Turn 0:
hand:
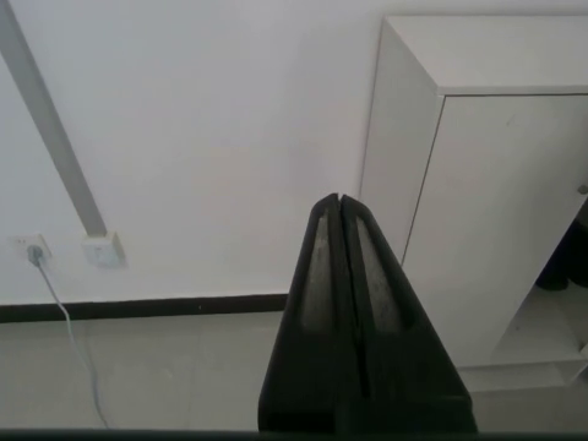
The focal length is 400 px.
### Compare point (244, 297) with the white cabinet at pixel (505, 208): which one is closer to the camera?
the white cabinet at pixel (505, 208)

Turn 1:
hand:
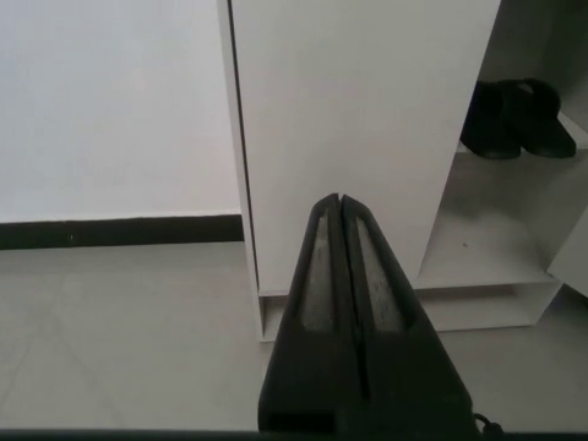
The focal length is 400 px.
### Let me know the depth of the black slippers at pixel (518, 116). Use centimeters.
58.2 cm

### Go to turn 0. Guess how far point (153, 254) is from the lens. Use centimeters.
97.7 cm

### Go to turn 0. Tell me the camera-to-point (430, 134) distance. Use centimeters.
46.9 cm

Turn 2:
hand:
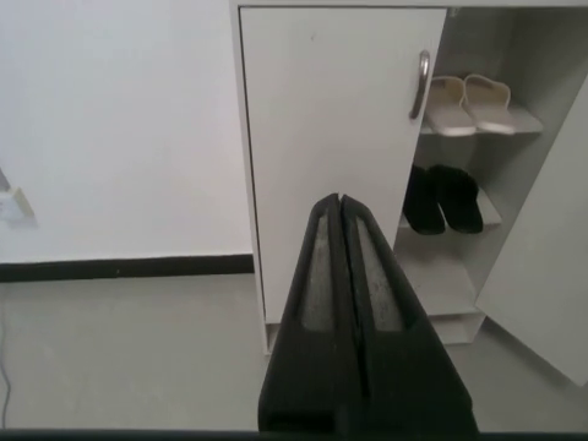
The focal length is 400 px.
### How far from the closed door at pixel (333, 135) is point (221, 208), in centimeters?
51.7 cm

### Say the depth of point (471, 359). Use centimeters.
99.2 cm

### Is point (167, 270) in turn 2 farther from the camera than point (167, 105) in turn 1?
yes

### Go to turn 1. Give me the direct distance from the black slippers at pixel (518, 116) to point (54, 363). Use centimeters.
86.6 cm

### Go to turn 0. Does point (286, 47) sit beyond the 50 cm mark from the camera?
yes

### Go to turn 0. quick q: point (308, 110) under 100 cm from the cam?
yes

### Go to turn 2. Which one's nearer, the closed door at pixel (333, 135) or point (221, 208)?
the closed door at pixel (333, 135)

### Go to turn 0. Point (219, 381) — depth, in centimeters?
100.6 cm

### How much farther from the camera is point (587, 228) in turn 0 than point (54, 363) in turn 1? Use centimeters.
12.9 cm

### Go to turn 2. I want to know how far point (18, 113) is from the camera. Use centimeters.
84.2 cm

